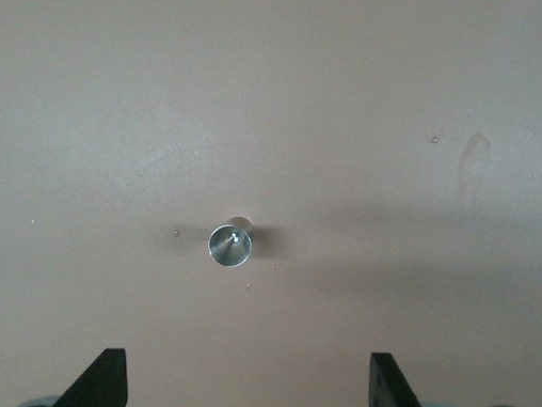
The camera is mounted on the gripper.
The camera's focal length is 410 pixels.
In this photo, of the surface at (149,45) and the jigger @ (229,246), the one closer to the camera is the jigger @ (229,246).
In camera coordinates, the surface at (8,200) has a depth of 0.58 m.
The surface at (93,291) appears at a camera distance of 0.58 m.
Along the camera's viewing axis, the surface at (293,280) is 0.58 m out.
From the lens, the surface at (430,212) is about 0.58 m away.
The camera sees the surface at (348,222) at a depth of 0.58 m.
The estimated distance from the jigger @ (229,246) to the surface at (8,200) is 0.34 m.
